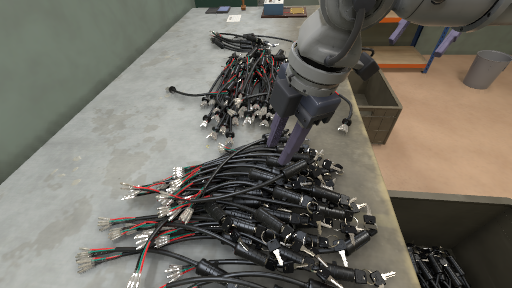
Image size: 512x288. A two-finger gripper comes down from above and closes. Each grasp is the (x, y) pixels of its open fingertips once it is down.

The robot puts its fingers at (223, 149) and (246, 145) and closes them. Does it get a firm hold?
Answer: No

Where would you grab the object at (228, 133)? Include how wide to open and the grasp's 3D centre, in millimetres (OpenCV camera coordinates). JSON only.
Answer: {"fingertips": [[225, 150], [236, 132]], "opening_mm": 72, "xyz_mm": [-63, -8, 589]}

